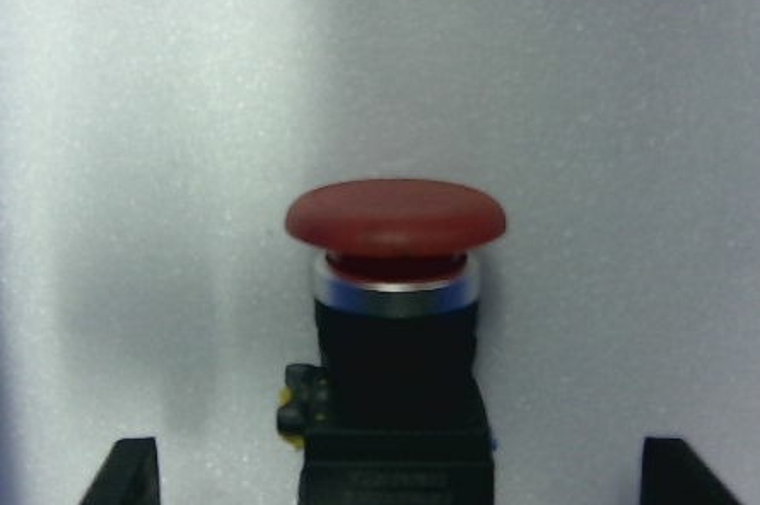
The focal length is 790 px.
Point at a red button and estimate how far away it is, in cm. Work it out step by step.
Position in the image: (381, 227)
Edge pixels: (287, 230), (504, 230)
Span in pixels = 504 − 287 = 217 px
Real span ≈ 3.7 cm
Distance from the camera = focal length × real span ÷ span in pixels = 790 × 3.7 ÷ 217 = 13.5 cm
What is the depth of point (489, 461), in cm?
13.4
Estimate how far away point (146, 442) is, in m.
0.140
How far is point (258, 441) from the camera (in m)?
0.168
